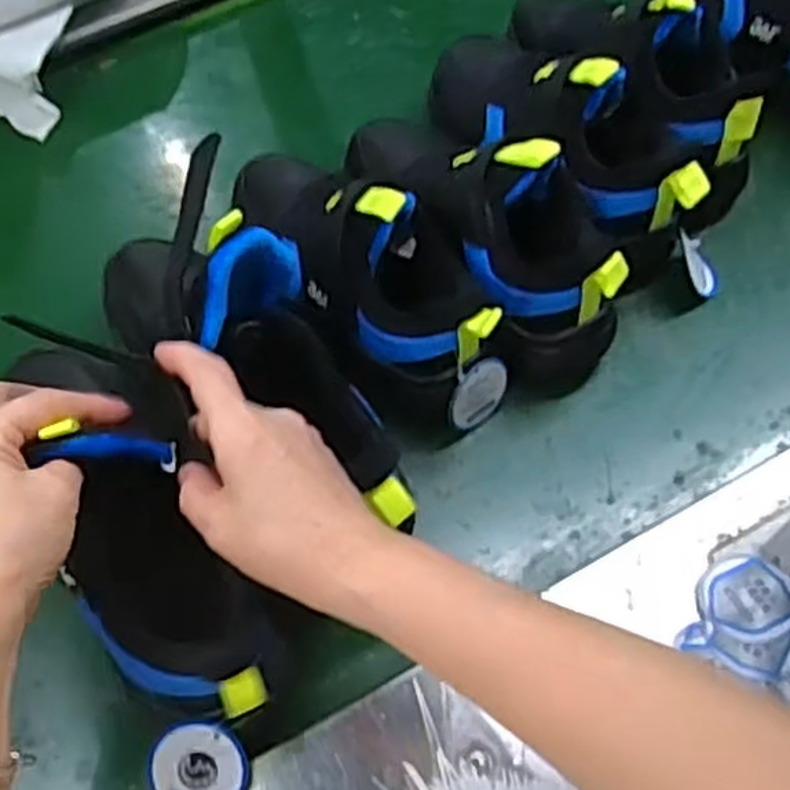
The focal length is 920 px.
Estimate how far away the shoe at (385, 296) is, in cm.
58.5
